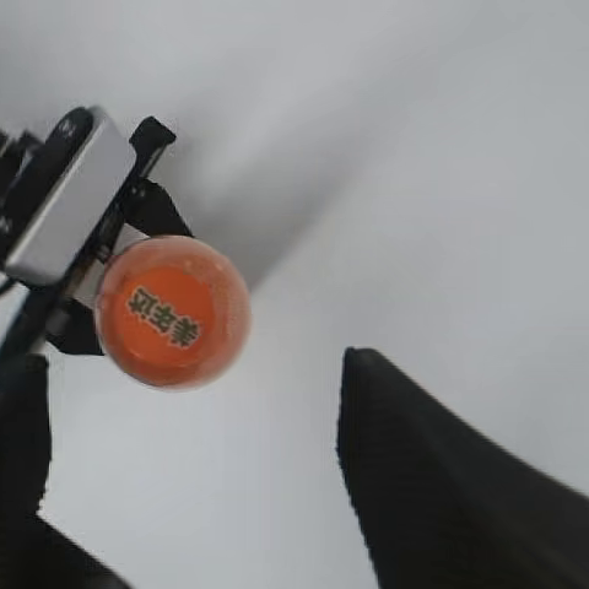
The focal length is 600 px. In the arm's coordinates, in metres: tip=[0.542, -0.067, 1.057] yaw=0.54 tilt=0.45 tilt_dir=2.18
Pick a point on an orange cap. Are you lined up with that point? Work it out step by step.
Orange cap: at (173, 313)
Spot straight below the gripper: (202, 363)
Error right in the picture ≈ -0.008 m
Error up in the picture ≈ 0.014 m
Picture right, in the arm's axes = (cos(yaw), sin(yaw)) = (cos(0.54), sin(0.54)) = (0.858, 0.514)
Picture up, in the arm's axes = (-sin(yaw), cos(yaw)) = (-0.514, 0.858)
Move = error right · picture right + error up · picture up = -0.008 · (0.858, 0.514) + 0.014 · (-0.514, 0.858) = (-0.014, 0.008) m
New position = tip + move = (0.542, -0.067) + (-0.014, 0.008) = (0.528, -0.059) m
Length of the move = √((-0.014)² + 0.008²) = 0.016 m
Lined up (within 0.02 m)? 0.016 < 0.02, so yes
